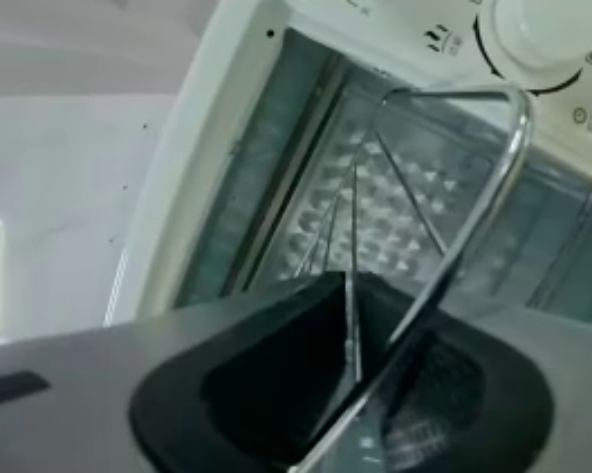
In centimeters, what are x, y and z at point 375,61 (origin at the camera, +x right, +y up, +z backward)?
(3.1, 6.8, -11.9)

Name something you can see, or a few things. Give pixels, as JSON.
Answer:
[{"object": "bent rack wire", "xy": [489, 164]}]

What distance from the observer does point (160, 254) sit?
166 mm

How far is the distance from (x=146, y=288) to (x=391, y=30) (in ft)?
0.541

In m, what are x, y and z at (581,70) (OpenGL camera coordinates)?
(0.113, 0.057, -0.094)

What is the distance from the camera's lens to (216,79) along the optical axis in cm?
12.7

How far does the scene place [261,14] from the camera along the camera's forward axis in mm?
115

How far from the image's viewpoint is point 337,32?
0.379 feet

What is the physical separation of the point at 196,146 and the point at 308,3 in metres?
0.076

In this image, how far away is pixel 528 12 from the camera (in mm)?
85

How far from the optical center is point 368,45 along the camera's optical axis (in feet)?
0.374

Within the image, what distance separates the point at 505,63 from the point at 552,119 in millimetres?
31

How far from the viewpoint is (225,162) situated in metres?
0.151

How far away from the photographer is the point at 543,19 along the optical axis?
0.084 metres
